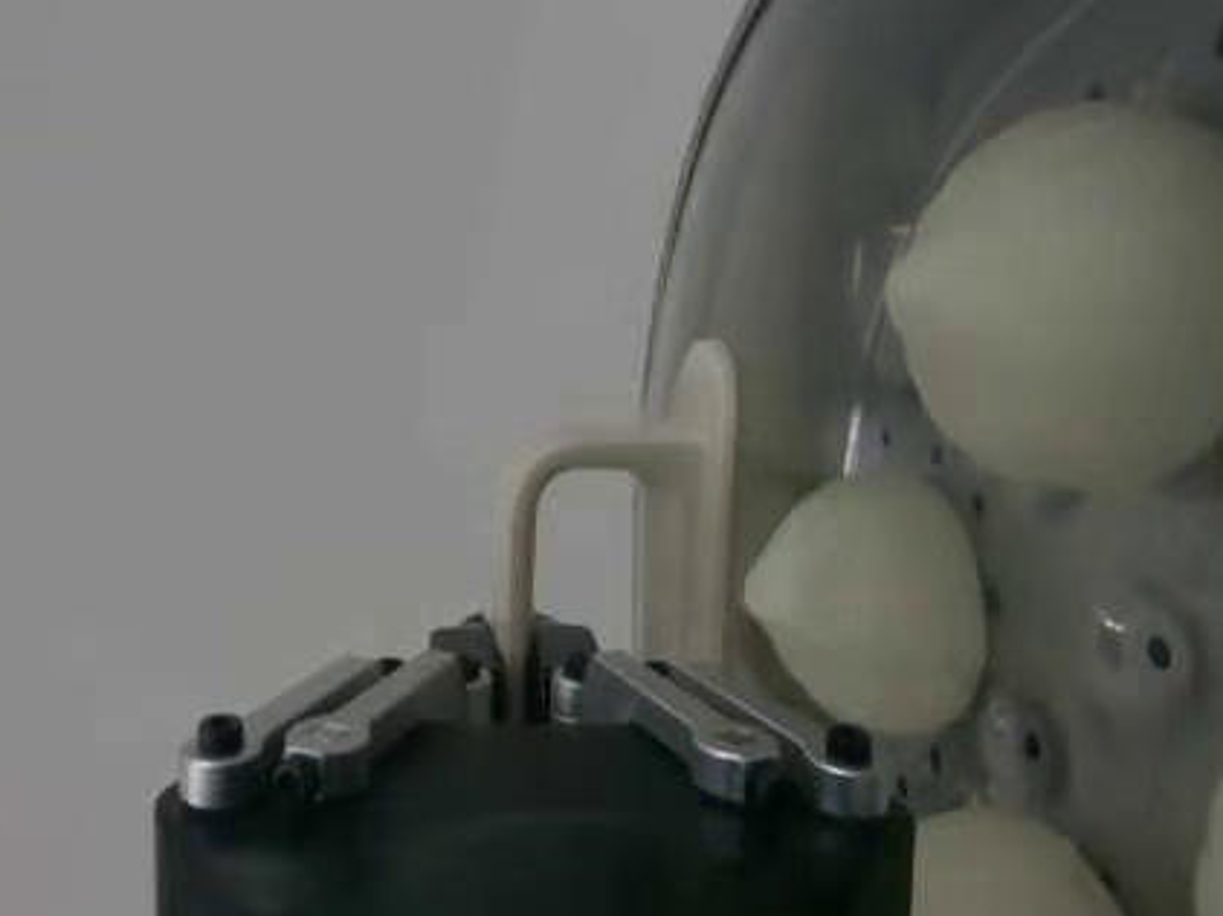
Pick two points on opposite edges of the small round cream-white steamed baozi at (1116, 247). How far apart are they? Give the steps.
Real size ≈ 7.5 cm
Endpoints: (989, 468), (1191, 120)
Size in pixels = √((1191 − 989)² + (468 − 120)²) = 402 px
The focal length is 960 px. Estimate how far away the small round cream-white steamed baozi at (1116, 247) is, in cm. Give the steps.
Distance from the camera = focal length × real size / size in pixels = 960 × 7.5 / 402 = 17.9 cm
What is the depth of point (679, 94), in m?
0.505
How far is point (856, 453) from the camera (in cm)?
29.2
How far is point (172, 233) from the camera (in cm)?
50.3
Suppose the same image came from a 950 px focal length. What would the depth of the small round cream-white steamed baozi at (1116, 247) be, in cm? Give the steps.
Distance from the camera = focal length × real size / size in pixels = 950 × 7.5 / 402 = 17.7 cm
